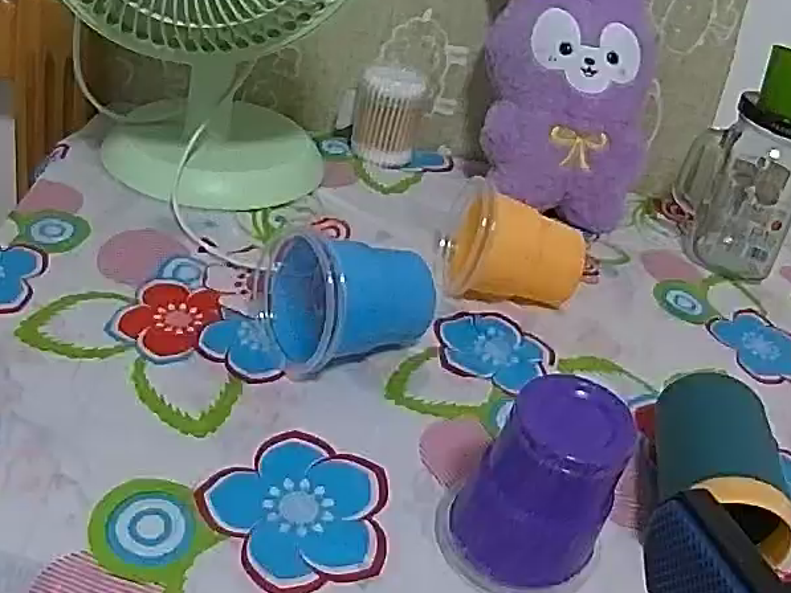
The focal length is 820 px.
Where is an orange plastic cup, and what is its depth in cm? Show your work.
Pixel: (514, 246)
Opposite edges: (509, 300), (520, 203)
Span in the image = √((520 - 509)² + (300 - 203)²) = 98 px
True span ≈ 6.2 cm
Distance from the camera = focal length × true span / span in the image = 820 × 6.2 / 98 = 51.9 cm
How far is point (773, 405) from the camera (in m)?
0.46
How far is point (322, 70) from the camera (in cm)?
70.2
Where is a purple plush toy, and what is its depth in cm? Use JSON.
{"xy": [567, 85], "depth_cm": 59.3}
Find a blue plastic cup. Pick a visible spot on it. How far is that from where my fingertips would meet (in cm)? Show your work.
Where the fingertips would meet: at (300, 461), depth ≈ 13.1 cm
Blue plastic cup: at (349, 303), depth ≈ 40.7 cm
Ahead = object depth - fingertip depth = 40.7 - 13.1 = 27.6 cm
Right of the fingertips ≈ 2.4 cm
Down from the fingertips ≈ -0.8 cm
Total distance = √(ahead² + right² + down²) = √(27.6² + 2.4² + (-0.8)²) = 27.7 cm
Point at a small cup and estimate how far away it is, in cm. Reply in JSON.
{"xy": [543, 489], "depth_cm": 29.7}
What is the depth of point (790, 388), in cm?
47.8
